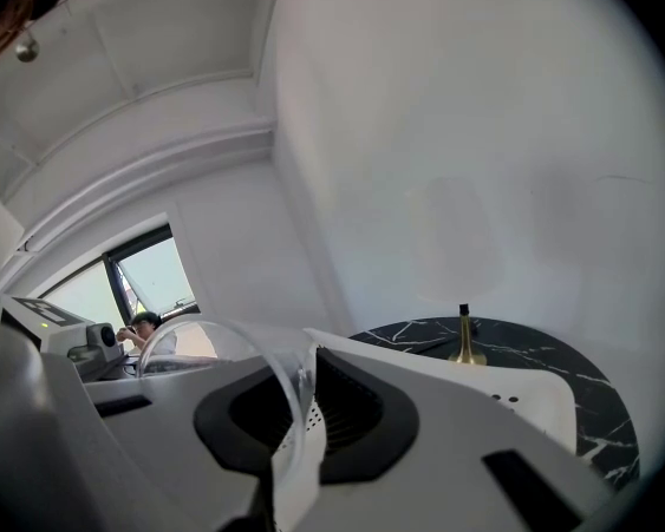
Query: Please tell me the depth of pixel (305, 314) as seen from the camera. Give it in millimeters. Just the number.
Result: 1597
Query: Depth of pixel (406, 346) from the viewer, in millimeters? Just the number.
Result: 428
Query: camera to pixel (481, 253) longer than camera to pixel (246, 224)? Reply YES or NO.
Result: NO
